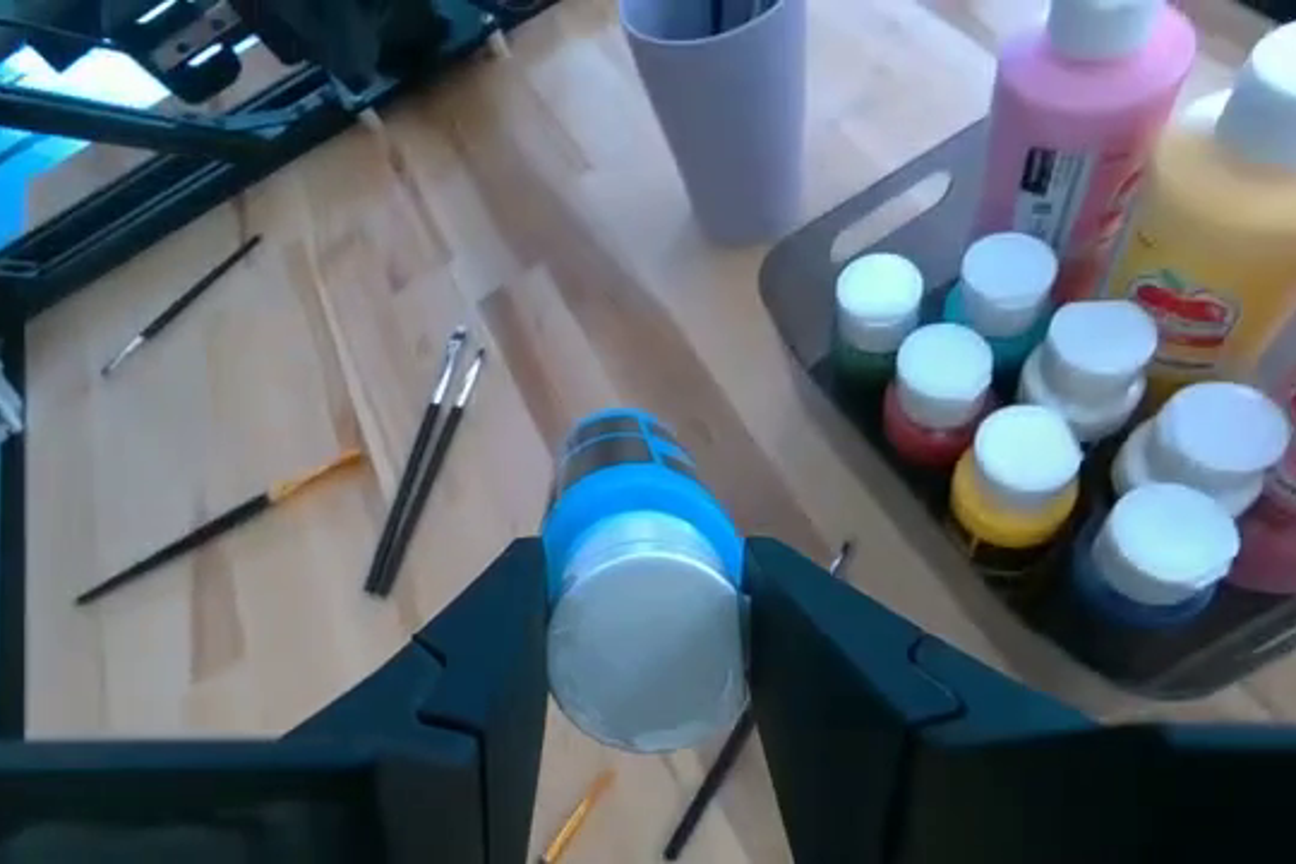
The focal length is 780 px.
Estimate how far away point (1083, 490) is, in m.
0.238
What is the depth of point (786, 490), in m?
0.338
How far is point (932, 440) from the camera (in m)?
0.247
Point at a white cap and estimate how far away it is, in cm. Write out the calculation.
Pixel: (942, 356)
Endpoints: (944, 325), (944, 428)
Apparent span = 428 - 325 = 103 px
Physical span: about 3.2 cm
Depth = focal length * physical span / apparent span = 780 * 3.2 / 103 = 24.2 cm
